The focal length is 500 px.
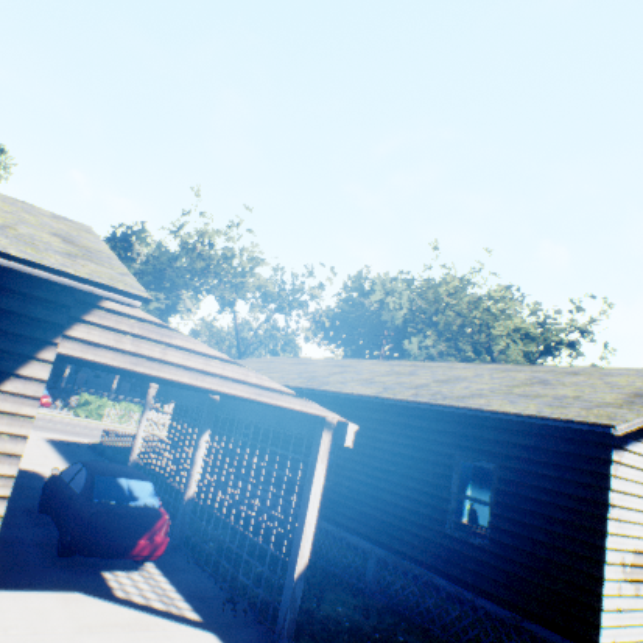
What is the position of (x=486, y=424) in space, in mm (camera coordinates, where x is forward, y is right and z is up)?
(10925, 3452, -2160)

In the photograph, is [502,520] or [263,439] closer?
[502,520]

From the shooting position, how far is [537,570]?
30.7ft

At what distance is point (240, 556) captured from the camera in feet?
41.0

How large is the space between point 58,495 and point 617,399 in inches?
460

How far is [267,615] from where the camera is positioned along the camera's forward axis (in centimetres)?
940

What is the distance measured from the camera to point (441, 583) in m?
10.6

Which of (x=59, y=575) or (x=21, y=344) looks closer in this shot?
(x=21, y=344)

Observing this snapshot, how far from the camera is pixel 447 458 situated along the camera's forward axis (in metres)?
11.4

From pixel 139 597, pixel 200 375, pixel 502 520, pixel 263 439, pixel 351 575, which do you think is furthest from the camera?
pixel 263 439

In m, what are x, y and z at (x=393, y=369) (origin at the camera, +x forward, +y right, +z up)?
(17.35, 2.39, -1.63)

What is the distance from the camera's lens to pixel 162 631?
305 inches

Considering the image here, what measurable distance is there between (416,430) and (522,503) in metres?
3.00

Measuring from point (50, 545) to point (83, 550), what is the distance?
1513 millimetres

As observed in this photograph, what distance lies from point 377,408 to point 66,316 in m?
9.10

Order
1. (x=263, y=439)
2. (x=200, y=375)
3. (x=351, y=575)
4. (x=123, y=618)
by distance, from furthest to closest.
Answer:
(x=263, y=439) > (x=351, y=575) > (x=123, y=618) > (x=200, y=375)

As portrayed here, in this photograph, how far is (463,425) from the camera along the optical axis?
11.4 m

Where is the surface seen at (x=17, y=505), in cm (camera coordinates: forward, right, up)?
(1228, -768, -463)

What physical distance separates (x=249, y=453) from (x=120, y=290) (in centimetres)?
1360

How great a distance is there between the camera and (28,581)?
8244 millimetres

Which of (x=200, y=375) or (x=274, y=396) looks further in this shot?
(x=274, y=396)

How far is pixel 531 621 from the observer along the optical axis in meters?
9.20

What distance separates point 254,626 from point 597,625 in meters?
5.54
